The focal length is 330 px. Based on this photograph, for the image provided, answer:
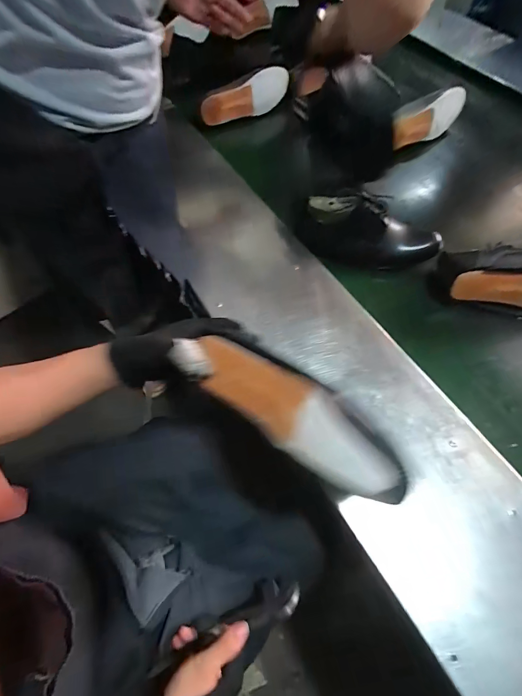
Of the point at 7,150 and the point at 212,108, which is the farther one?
the point at 212,108

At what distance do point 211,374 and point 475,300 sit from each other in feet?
1.60

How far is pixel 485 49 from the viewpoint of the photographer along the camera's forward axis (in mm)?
1073

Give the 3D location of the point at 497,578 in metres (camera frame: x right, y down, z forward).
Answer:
(0.272, 0.266, 0.378)

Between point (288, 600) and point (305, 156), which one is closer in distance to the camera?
point (288, 600)

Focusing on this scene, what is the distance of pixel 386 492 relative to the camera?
29.7 centimetres

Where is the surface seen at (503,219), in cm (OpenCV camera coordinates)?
(89.4, -47.0, 125.6)

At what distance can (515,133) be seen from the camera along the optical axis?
110.0 cm

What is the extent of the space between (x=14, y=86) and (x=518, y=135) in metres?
1.38

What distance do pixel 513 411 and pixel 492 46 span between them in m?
1.21

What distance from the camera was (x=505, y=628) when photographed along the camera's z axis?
13.93 inches

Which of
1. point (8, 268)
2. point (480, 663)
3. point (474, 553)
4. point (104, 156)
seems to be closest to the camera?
point (480, 663)

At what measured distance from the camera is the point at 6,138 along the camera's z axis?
420 millimetres

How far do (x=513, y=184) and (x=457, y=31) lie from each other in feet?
1.86

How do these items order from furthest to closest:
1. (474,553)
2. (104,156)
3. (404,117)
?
(404,117), (104,156), (474,553)

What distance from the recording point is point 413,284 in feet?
2.04

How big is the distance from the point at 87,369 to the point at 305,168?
2.368 feet

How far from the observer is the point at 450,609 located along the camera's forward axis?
1.189 feet

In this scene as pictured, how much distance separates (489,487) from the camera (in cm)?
42.1

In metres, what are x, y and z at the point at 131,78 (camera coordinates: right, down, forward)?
(-0.156, -0.321, 0.401)

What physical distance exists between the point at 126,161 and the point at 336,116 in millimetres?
508

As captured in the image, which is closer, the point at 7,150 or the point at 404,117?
the point at 7,150

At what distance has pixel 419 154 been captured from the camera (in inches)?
31.58
